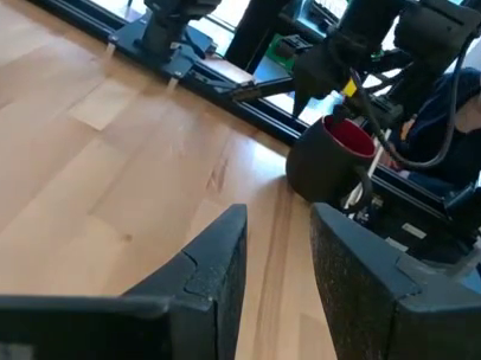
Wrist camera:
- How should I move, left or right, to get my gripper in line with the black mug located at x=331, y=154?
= right
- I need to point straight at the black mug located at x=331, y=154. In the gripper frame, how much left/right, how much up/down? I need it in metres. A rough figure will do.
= 0.11 to the right, then 0.12 down
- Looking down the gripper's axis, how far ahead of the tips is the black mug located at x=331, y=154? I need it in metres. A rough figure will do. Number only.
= 0.37
